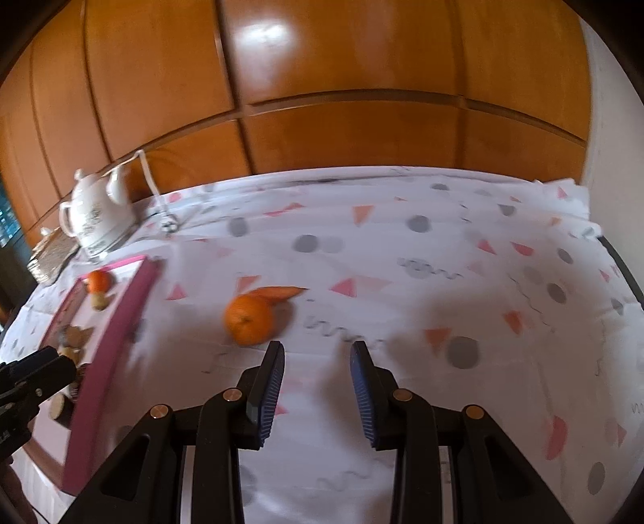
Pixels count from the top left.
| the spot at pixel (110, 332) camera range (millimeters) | 180 |
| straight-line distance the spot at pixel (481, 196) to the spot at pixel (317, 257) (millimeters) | 295 |
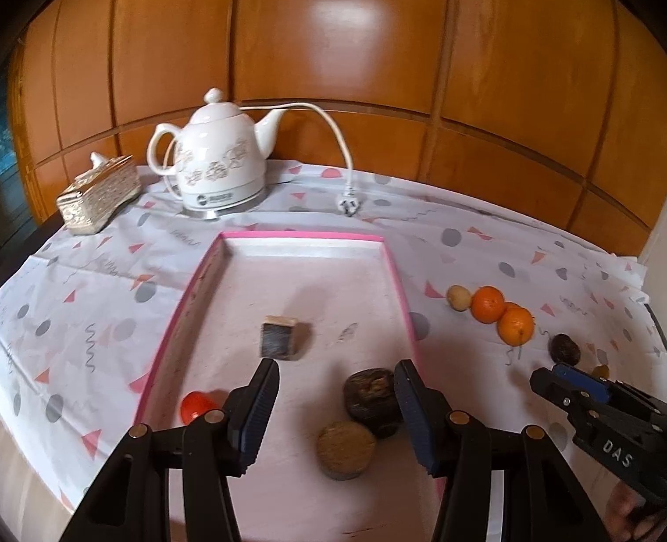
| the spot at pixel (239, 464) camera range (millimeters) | 58 |
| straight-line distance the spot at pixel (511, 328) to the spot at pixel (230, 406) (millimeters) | 256 |
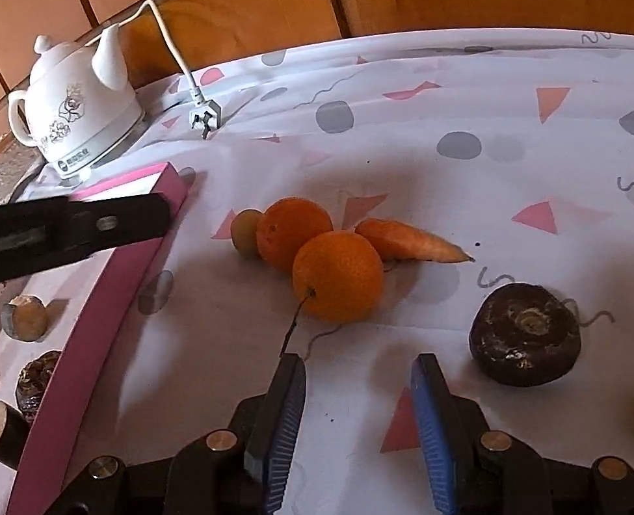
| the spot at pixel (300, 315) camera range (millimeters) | 192 |
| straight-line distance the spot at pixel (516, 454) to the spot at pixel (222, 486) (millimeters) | 60 |
